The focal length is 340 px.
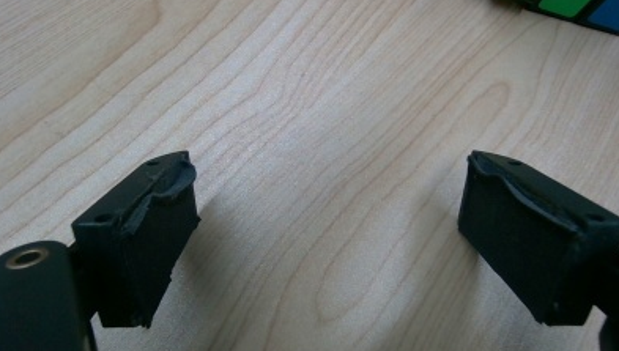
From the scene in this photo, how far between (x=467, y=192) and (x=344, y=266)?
0.135ft

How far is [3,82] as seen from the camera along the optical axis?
130 millimetres

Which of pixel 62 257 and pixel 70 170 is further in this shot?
pixel 70 170

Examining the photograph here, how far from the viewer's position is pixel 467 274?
0.104 m

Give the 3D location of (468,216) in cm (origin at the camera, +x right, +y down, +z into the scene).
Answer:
(4.7, 1.2, 10.1)

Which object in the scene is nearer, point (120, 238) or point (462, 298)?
point (120, 238)

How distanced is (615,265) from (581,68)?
0.107 metres

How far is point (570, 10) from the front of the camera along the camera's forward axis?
0.143 m

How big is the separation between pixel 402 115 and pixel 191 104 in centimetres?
7.8

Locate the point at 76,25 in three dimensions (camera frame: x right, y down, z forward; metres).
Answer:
(-0.098, -0.063, 0.141)

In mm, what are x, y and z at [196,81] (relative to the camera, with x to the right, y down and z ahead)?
(-44, -36, 131)

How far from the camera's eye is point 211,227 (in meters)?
0.109

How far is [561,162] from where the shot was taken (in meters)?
0.119

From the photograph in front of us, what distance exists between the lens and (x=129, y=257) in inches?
2.57

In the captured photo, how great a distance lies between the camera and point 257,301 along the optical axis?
3.94 inches

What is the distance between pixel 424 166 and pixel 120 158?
4.17 inches

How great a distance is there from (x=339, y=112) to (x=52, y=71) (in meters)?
0.114

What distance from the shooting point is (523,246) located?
2.94 inches

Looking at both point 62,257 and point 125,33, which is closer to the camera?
point 62,257

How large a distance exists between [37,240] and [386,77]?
134mm

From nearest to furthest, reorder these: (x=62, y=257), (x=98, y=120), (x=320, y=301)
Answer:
(x=62, y=257), (x=320, y=301), (x=98, y=120)

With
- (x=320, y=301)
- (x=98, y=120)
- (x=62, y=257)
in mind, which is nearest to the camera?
(x=62, y=257)

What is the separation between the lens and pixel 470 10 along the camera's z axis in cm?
14.8
